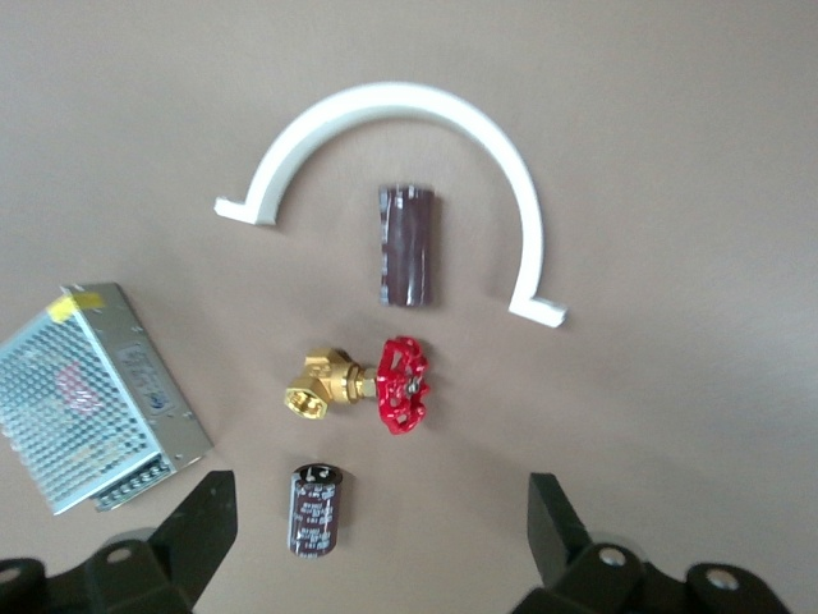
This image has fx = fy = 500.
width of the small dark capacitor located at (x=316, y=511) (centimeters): 3
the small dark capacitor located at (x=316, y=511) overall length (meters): 0.05
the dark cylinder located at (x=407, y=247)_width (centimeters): 3
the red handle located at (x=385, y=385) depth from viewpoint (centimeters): 24
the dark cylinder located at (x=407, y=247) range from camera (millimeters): 255
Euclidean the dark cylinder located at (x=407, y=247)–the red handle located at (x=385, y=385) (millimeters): 71
